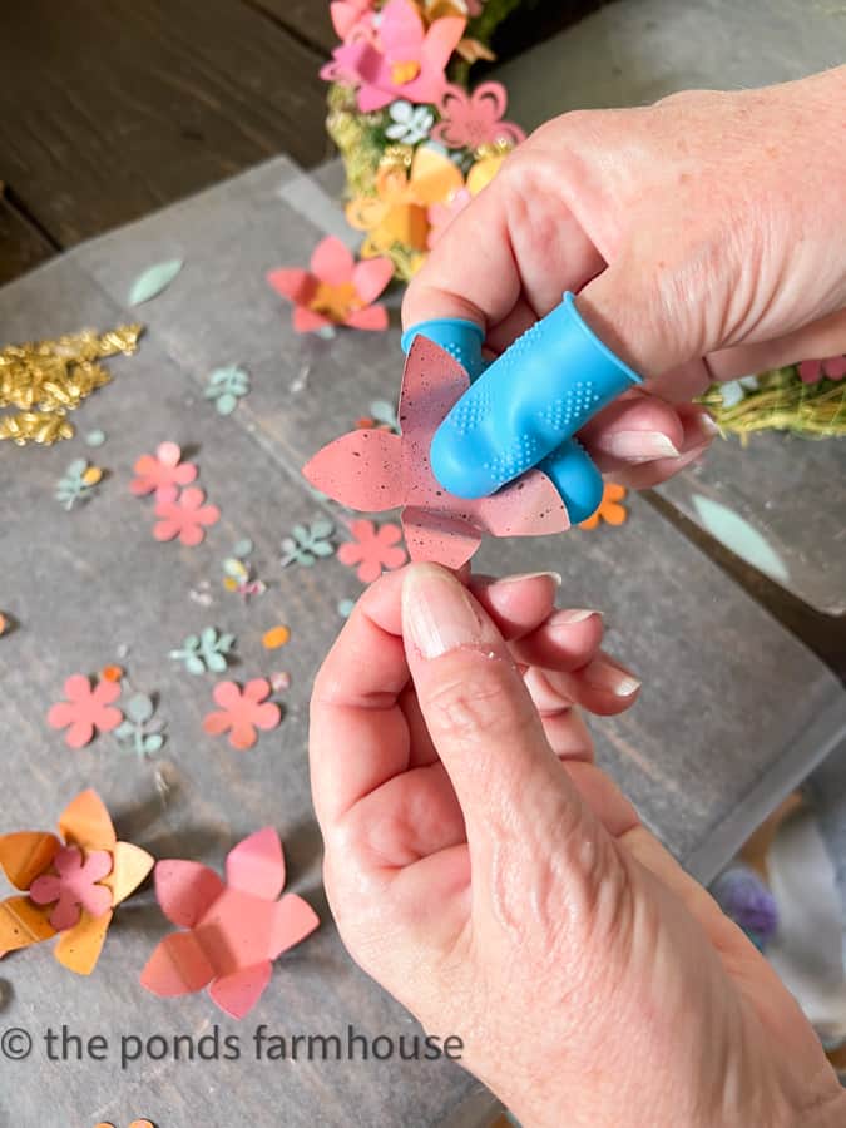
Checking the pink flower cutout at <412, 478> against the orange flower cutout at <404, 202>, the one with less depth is the pink flower cutout.
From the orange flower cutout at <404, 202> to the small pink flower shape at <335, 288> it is 5.0 cm.
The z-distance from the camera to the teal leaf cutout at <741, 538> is 40.6 cm.
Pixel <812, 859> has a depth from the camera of 38.7 cm.
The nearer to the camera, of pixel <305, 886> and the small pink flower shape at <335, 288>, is pixel <305, 886>.
